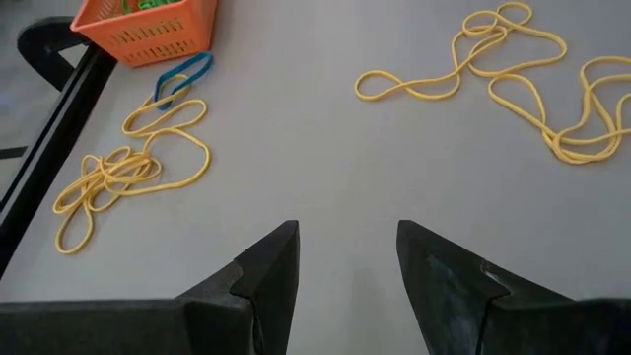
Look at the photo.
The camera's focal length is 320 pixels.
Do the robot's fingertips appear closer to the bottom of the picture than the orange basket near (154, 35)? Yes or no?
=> Yes
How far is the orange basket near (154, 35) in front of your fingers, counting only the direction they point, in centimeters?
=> Roughly 22.4 cm
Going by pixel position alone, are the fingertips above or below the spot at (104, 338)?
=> Above
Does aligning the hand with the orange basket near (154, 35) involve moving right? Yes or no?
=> No
